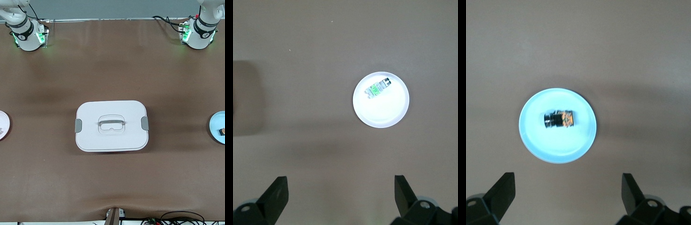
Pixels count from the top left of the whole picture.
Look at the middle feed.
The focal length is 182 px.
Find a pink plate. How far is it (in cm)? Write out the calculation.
Location: (389, 115)
Edge pixels: (352, 100), (409, 100)
Span in the image = 409 − 352 = 57 px
Physical span ≈ 18.6 cm
Depth = focal length × physical span ÷ span in the image = 182 × 18.6 ÷ 57 = 59.4 cm
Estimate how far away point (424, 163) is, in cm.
63.0
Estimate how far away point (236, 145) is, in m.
0.64
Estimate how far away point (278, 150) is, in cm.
63.8
